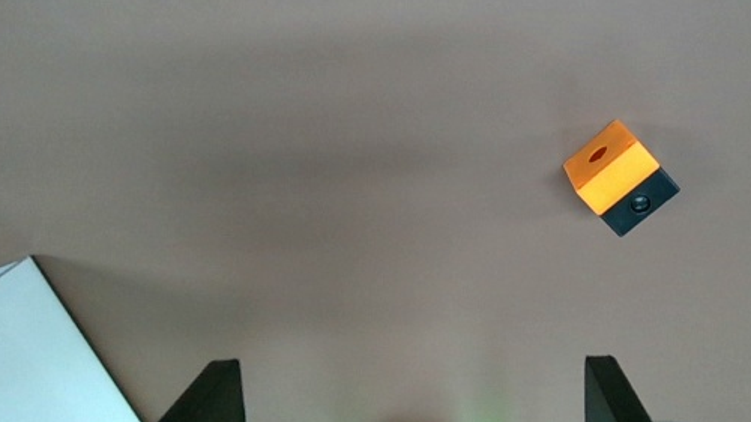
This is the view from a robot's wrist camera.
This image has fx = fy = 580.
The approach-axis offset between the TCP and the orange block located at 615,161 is 0.361m.
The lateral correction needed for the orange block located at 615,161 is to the right.
